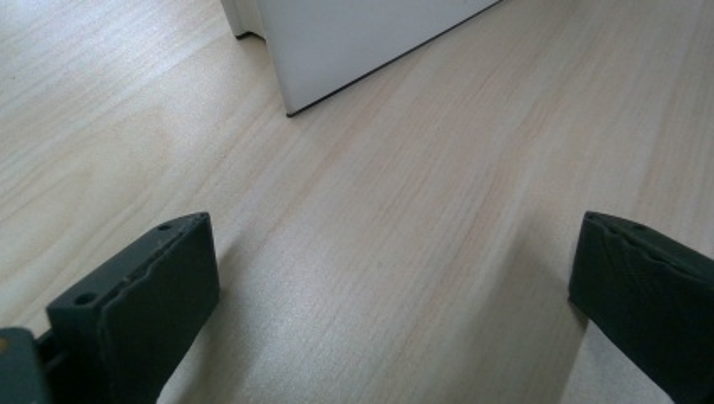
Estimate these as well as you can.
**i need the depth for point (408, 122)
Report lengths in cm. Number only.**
12.3

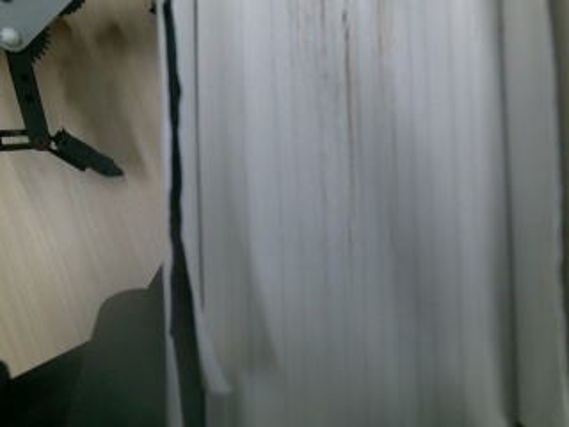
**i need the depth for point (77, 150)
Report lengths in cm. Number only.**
21.4

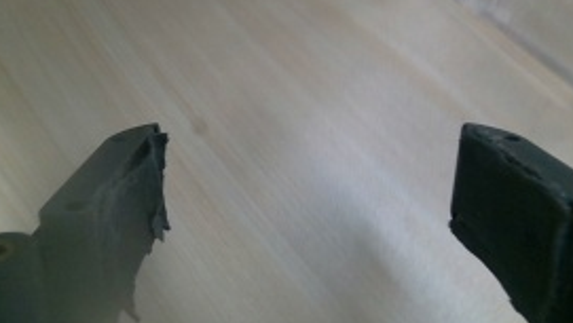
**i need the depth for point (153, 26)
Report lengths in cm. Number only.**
17.7

